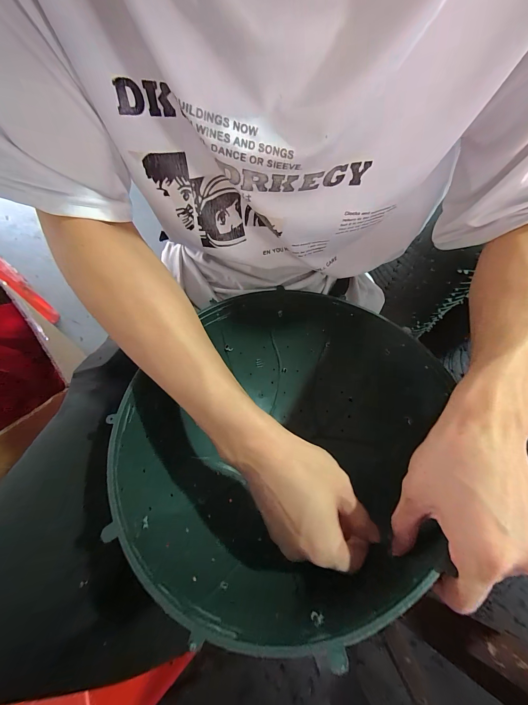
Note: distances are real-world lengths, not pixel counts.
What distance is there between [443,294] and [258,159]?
72.6 centimetres

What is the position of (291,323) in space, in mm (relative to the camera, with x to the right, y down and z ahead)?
(38, -39, 381)

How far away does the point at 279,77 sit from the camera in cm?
16.6

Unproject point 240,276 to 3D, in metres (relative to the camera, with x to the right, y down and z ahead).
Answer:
(-0.030, -0.097, 0.355)

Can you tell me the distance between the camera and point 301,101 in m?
0.176

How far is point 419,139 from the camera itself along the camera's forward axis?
0.207 metres

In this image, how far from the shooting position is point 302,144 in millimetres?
186

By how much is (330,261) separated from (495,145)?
0.553 ft

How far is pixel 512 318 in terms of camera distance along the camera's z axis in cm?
22.2

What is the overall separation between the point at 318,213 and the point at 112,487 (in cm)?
27.8

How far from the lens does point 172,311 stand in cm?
22.6

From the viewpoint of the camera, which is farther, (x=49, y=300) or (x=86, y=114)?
(x=49, y=300)

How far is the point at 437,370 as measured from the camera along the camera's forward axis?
11.59 inches

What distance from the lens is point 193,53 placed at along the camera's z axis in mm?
159

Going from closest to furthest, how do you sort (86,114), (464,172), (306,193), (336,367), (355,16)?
1. (355,16)
2. (86,114)
3. (306,193)
4. (464,172)
5. (336,367)

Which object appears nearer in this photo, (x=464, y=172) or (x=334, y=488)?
(x=334, y=488)

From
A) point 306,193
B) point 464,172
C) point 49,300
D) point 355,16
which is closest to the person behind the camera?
point 355,16

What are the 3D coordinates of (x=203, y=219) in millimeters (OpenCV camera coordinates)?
(-56, -123, 257)

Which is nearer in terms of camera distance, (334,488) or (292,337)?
(334,488)

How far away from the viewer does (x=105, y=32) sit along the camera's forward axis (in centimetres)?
16.0

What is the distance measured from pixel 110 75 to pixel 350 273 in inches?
11.61

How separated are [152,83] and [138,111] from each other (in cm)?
2.1

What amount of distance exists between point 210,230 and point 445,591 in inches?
12.95
